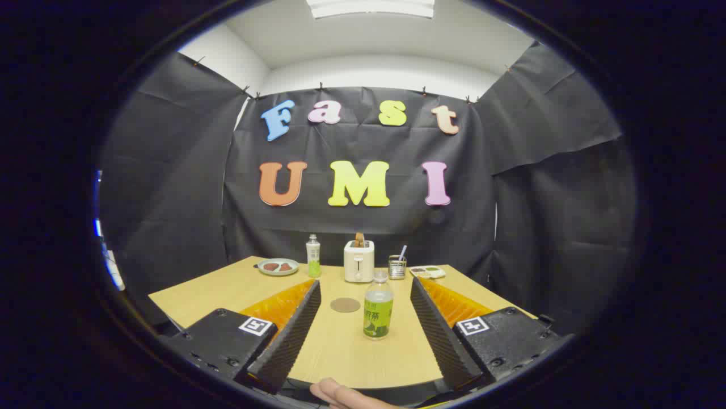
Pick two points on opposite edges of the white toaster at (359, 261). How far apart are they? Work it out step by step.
Physical size ≈ 12.3 cm
Edge pixels: (343, 261), (374, 261)
Apparent size = 374 − 343 = 31 px
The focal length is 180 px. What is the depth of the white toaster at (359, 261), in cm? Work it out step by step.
Depth = focal length × physical size ÷ apparent size = 180 × 12.3 ÷ 31 = 71.4 cm
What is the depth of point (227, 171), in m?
0.982
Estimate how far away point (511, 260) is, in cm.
77.5
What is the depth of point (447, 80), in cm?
108.2
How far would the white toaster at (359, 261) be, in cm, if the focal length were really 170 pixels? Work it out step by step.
Depth = focal length × physical size ÷ apparent size = 170 × 12.3 ÷ 31 = 67.5 cm
